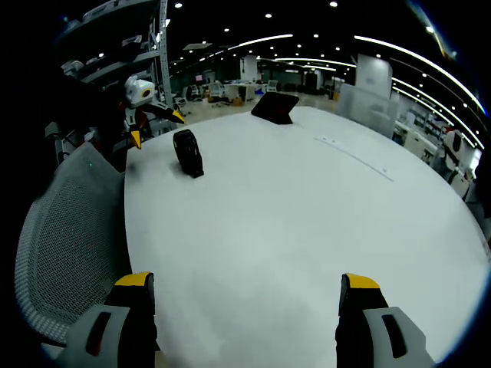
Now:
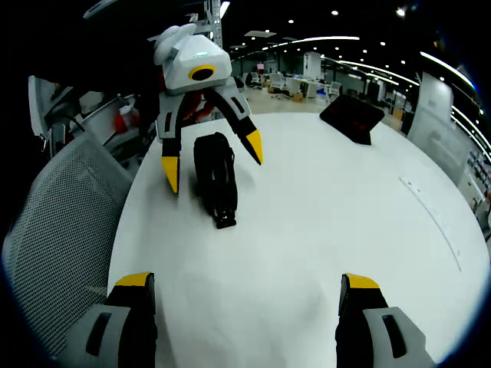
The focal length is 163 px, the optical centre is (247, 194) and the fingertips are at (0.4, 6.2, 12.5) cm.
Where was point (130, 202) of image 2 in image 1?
[127, 202]
